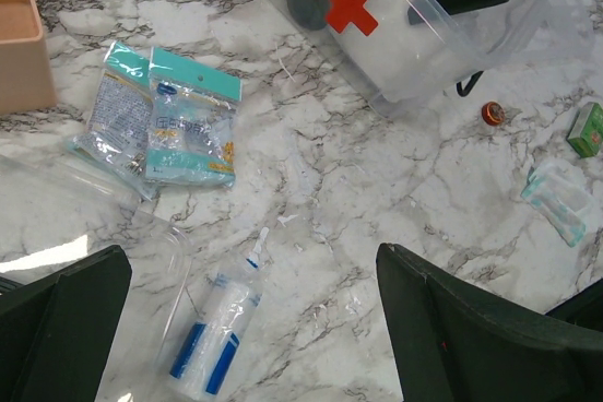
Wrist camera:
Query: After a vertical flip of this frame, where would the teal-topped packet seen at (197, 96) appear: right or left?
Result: left
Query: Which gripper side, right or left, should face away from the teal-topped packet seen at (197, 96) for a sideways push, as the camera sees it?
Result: right
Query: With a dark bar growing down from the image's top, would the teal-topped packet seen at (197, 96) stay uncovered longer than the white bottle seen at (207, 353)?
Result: no
